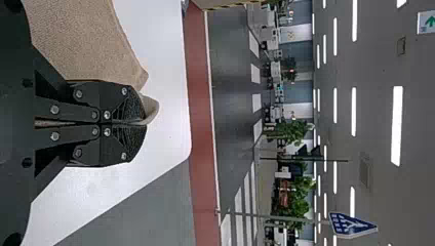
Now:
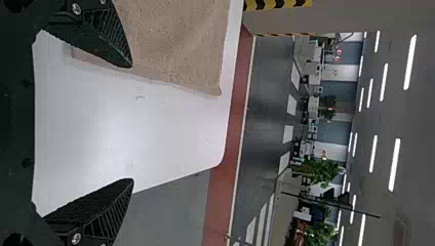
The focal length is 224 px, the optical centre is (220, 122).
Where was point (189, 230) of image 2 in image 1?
[179, 215]
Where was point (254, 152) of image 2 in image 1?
[227, 127]
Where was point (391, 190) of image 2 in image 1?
[354, 135]
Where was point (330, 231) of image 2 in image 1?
[309, 182]
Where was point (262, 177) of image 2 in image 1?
[239, 149]
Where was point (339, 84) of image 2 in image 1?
[296, 45]
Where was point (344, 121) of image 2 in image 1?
[306, 80]
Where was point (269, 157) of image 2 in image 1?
[242, 128]
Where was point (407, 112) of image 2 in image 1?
[358, 62]
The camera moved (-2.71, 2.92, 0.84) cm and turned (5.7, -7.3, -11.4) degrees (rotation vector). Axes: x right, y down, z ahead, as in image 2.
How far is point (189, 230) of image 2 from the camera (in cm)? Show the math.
Same point in image 1: (179, 215)
Lens distortion: small
Corrected for the turn = (179, 215) rotated by (-5.7, 7.3, 11.4) degrees = (186, 232)
Parallax in x = 186 - 189 = -3 px, too small to triangulate
Depth: about 219.1 cm
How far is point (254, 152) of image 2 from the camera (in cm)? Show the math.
Same point in image 1: (227, 127)
Lens distortion: small
Corrected for the turn = (227, 127) rotated by (-5.7, 7.3, 11.4) degrees = (252, 154)
Parallax in x = 252 - 254 = -2 px, too small to triangulate
Depth: about 401.8 cm
